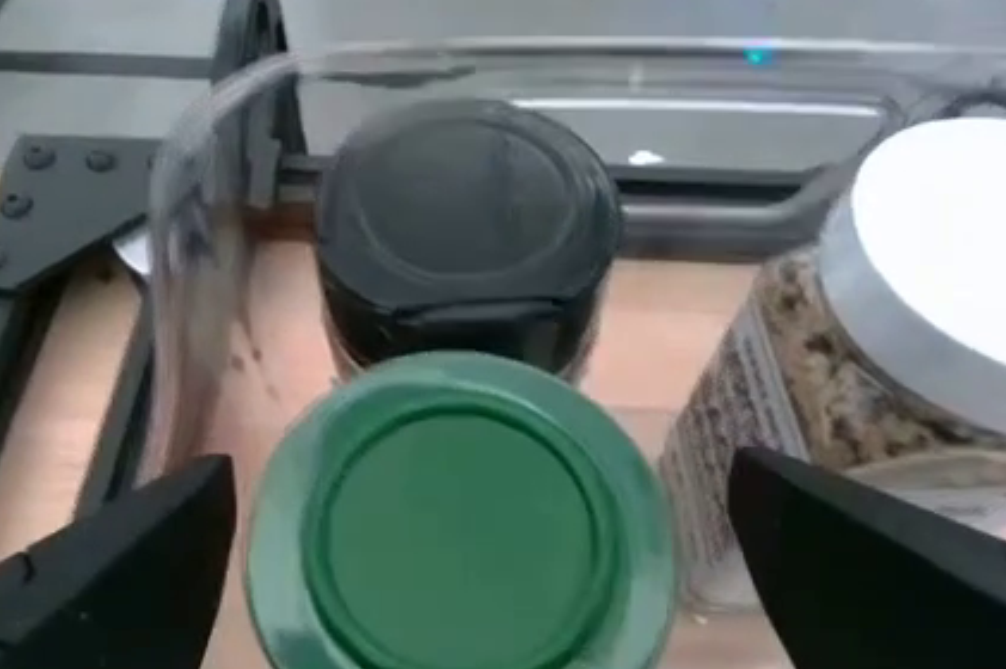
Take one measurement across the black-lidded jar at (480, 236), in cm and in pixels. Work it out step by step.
Actual span: about 4.2 cm
Edge pixels: (317, 227), (617, 244)
Span in pixels = sqrt((617 - 317)^2 + (244 - 227)^2) = 300 px
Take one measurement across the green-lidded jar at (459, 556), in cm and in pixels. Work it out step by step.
Actual span: about 4.6 cm
Edge pixels: (247, 556), (675, 556)
Span in pixels = 675 - 247 = 428 px
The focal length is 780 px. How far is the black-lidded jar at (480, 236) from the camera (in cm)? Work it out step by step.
Depth = focal length * actual span / span in pixels = 780 * 4.2 / 300 = 10.9 cm
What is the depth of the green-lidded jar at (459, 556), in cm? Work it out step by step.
Depth = focal length * actual span / span in pixels = 780 * 4.6 / 428 = 8.4 cm
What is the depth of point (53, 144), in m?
0.243
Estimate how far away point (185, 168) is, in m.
0.123
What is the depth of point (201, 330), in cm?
20.2
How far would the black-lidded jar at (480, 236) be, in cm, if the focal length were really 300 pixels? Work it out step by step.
Depth = focal length * actual span / span in pixels = 300 * 4.2 / 300 = 4.2 cm
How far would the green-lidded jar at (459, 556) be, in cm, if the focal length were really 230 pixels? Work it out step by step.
Depth = focal length * actual span / span in pixels = 230 * 4.6 / 428 = 2.5 cm
